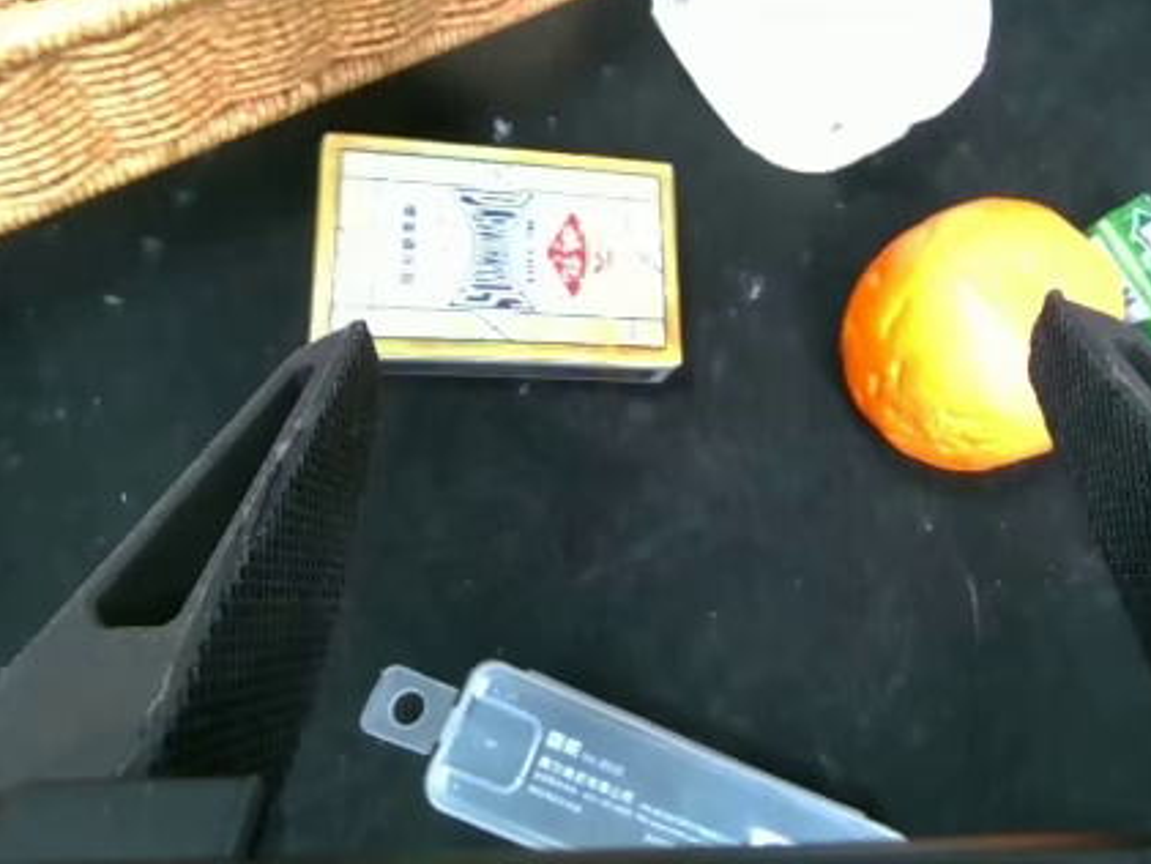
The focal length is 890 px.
More than 9cm wide: is that true of the beige box?
[1] Yes
[2] No
Answer: 2
Okay, and how long is the beige box?
[1] 5.2cm
[2] 2.9cm
[3] 17.3cm
[4] 9.5cm
Answer: 4
In this picture, how far from the camera is the translucent case?
[1] 12.3cm
[2] 21.3cm
Answer: 2
